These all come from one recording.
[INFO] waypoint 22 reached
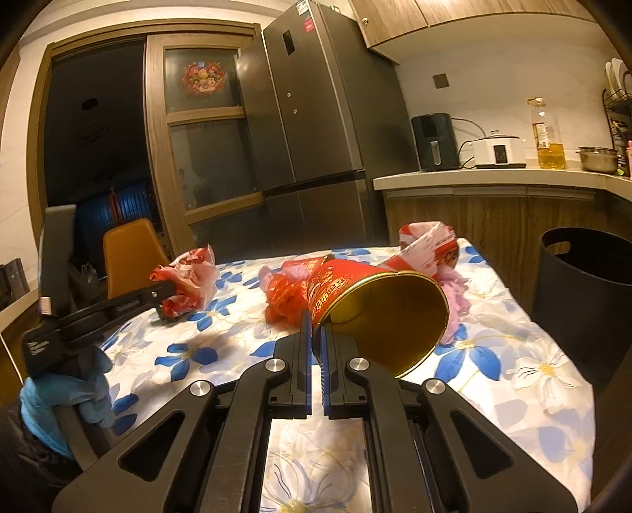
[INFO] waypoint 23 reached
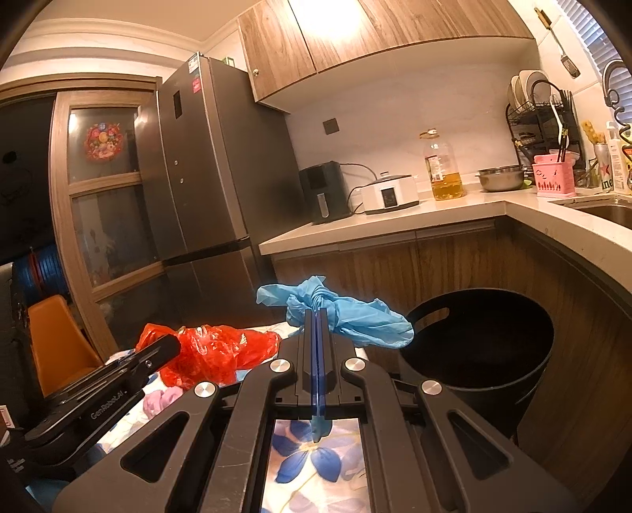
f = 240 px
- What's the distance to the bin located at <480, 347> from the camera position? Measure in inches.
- 12.9 inches
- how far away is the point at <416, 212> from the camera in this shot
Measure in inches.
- 30.8 inches
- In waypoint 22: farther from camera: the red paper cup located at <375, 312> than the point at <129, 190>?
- No
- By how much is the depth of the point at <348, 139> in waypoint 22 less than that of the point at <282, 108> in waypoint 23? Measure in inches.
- 14.9 inches
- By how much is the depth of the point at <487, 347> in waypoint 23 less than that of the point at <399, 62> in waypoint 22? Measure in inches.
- 29.6 inches
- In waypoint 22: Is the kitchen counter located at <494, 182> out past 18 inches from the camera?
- Yes
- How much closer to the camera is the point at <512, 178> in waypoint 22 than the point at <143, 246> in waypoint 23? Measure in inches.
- 26.4 inches
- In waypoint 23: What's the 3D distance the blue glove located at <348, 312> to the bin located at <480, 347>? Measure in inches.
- 14.0 inches
